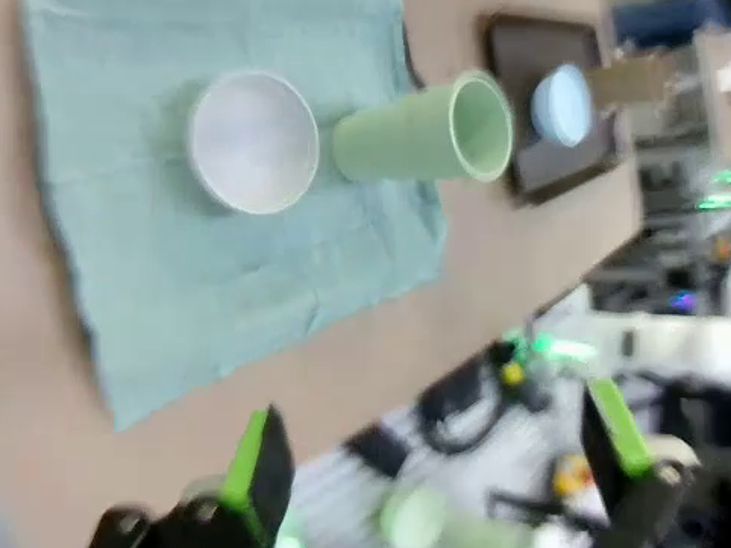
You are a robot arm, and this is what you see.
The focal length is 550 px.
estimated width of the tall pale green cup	7.9 cm
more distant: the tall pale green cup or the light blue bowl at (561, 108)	the light blue bowl
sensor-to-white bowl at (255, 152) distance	48.2 cm
